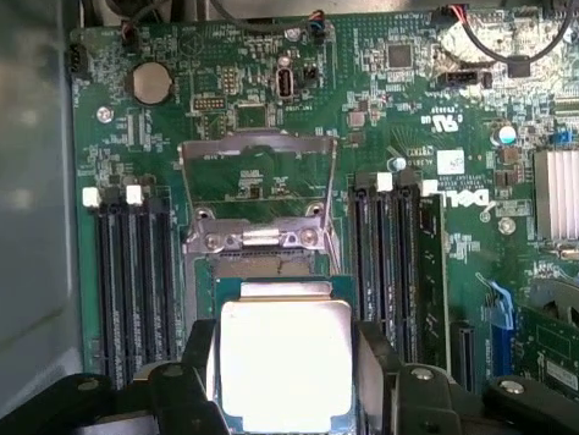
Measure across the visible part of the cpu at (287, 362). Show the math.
Actual size ~ 3.8 cm
Edge pixels: (287, 301), (287, 433)
Size in pixels = 433 - 301 = 132 px
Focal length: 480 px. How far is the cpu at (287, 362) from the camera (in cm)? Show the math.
Distance = focal length * actual size / size in pixels = 480 * 3.8 / 132 = 13.8 cm
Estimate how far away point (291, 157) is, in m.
0.24
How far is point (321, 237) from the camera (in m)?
0.23
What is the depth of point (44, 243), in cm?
21.0
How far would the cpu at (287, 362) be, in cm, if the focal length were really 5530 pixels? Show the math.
Distance = focal length * actual size / size in pixels = 5530 * 3.8 / 132 = 159.2 cm
